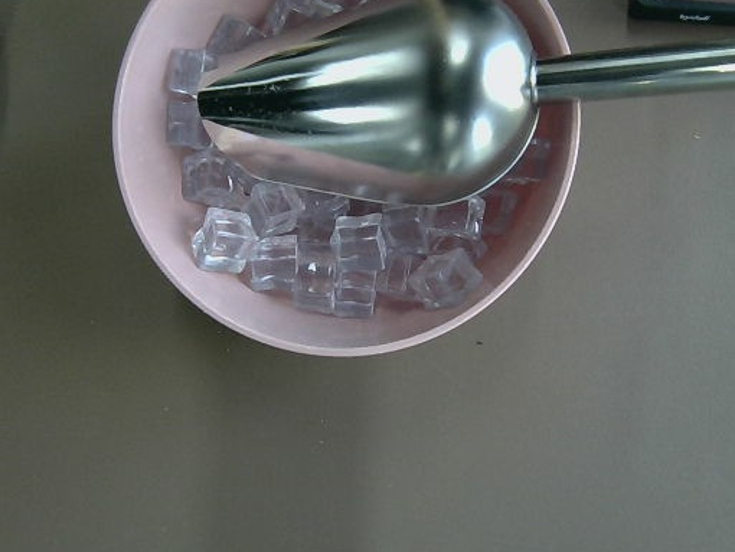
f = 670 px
Query: From the camera's point of view, is the surface at column 108, row 196 or the surface at column 382, row 92 farther away? Tell me briefly.
Result: The surface at column 108, row 196, it's more distant.
Query: Out of the surface at column 698, row 392 and the steel scoop @ column 361, row 91, which is closer in? Tell me briefly.
Result: That's the steel scoop @ column 361, row 91.
Query: The surface at column 663, row 9 and the surface at column 124, row 74: which is further from the camera? Tell me briefly.
Result: That's the surface at column 663, row 9.
Query: Range to the surface at column 94, row 297 (mm)? Tell me briefly.
Result: Its depth is about 391 mm.
